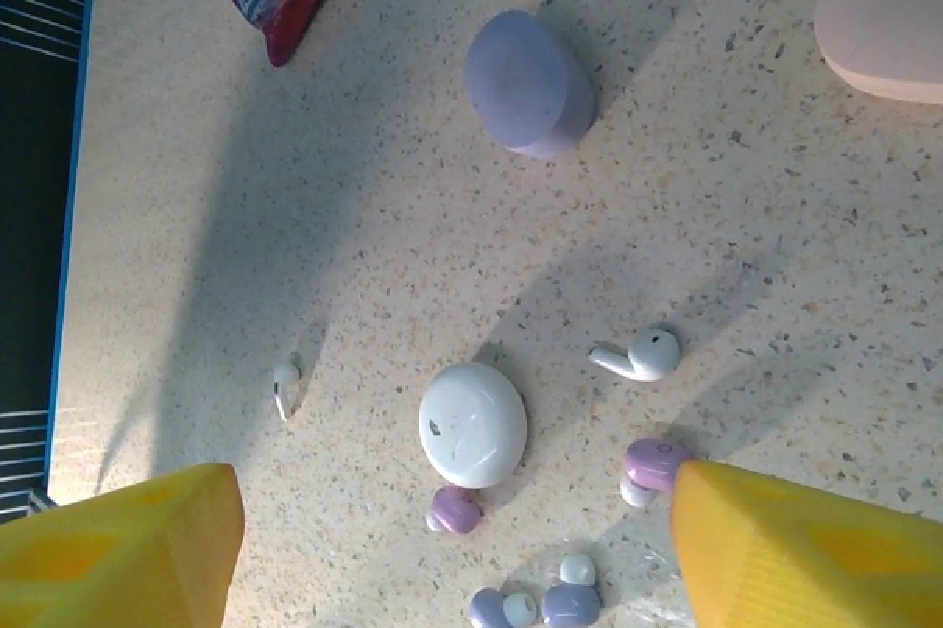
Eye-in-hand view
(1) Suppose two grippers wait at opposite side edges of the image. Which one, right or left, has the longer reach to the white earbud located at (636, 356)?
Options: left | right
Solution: left
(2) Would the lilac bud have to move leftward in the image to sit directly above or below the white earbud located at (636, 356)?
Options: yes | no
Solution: no
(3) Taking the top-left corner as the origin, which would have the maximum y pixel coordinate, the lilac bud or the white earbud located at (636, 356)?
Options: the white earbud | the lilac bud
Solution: the lilac bud
